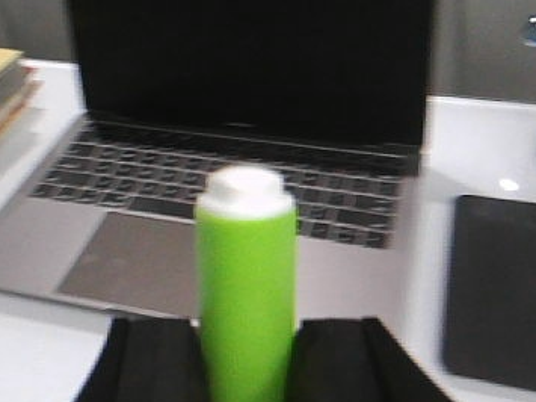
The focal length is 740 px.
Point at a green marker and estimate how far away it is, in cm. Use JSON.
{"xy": [243, 212], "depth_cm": 9.9}
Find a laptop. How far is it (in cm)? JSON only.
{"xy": [249, 3], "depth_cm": 56.7}
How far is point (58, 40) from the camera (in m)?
1.060
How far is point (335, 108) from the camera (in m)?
0.586
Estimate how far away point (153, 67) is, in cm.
61.9
